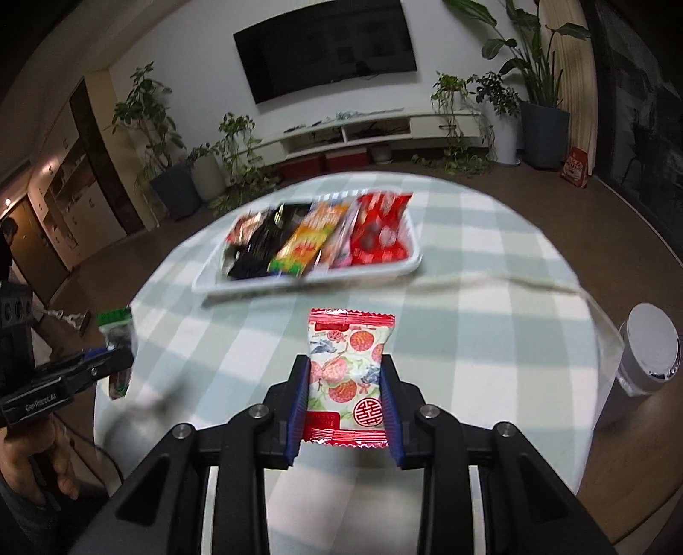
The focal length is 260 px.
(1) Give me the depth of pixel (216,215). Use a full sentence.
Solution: In camera coordinates, pixel (216,215) has a depth of 1928 millimetres.
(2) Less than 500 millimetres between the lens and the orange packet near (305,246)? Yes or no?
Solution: yes
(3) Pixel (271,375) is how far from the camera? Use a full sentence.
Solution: The depth of pixel (271,375) is 217 millimetres.
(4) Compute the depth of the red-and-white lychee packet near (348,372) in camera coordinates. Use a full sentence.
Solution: The z-distance from the camera to the red-and-white lychee packet near (348,372) is 111 millimetres.
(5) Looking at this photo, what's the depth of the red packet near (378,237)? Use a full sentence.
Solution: Seen from the camera, the red packet near (378,237) lies at a depth of 280 millimetres.
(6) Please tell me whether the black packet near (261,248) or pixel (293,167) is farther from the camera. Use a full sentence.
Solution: Given the black packet near (261,248) and pixel (293,167), the farther one from the lens is pixel (293,167).
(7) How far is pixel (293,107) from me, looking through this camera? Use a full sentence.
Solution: In camera coordinates, pixel (293,107) has a depth of 1705 millimetres.
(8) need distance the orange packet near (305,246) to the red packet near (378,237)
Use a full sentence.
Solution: The vector from the orange packet near (305,246) to the red packet near (378,237) has a length of 79 millimetres.
